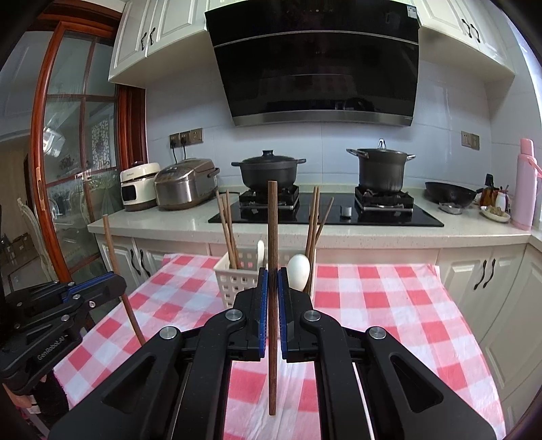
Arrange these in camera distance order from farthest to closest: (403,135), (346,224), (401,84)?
(403,135) > (401,84) > (346,224)

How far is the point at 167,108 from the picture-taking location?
110.2 cm

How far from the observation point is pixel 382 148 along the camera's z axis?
26.60 inches

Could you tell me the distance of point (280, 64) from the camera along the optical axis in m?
0.705

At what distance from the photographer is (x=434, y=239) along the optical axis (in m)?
0.464

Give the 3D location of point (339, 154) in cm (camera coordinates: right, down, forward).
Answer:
(34.8, -35.9, 100.9)

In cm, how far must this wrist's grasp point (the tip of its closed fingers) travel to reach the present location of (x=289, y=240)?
43.0

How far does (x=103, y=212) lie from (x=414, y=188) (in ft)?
6.761

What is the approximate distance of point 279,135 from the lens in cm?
104.1

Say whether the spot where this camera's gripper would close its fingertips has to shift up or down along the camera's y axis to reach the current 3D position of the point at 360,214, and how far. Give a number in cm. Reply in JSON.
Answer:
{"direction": "up", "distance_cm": 6.7}

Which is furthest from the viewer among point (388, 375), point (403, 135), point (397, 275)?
point (403, 135)

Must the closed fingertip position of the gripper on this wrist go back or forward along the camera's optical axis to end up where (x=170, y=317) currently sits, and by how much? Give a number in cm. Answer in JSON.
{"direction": "forward", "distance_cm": 25.3}

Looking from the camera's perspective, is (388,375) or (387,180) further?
(387,180)

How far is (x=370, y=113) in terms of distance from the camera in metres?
0.808

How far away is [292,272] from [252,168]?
0.539m

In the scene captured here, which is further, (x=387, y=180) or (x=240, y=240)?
(x=387, y=180)

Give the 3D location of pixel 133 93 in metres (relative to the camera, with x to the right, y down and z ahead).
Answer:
(-1.005, -0.945, 1.040)

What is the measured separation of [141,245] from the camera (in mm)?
738

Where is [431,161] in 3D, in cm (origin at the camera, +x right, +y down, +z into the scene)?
(89.4, -35.0, 88.6)

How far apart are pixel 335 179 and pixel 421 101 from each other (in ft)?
2.344

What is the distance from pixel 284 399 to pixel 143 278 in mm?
843

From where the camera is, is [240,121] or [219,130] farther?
[219,130]

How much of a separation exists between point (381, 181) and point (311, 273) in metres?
0.538

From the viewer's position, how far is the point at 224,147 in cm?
112.2

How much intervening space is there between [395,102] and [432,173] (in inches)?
18.60

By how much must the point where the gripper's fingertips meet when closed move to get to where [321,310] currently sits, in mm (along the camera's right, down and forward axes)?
(100, 142, 267)

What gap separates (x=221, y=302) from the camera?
1.437 feet
